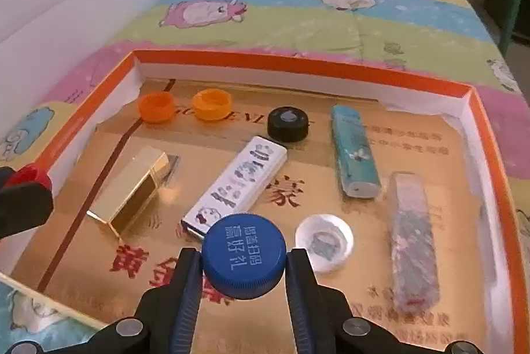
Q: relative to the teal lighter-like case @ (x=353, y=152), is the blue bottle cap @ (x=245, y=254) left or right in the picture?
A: left
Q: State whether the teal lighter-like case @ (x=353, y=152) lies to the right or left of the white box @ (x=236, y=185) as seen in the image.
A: right
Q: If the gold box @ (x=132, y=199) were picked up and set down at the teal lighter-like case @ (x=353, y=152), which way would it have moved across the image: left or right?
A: right
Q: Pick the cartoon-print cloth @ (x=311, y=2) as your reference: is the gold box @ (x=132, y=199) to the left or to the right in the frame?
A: left
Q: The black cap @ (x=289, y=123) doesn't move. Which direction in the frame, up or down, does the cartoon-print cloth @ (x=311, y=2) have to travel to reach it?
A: down
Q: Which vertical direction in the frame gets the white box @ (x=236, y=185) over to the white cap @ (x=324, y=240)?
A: down
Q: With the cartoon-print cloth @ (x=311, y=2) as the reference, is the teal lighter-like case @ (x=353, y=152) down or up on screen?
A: down
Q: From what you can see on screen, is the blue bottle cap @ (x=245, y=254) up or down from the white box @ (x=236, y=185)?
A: down
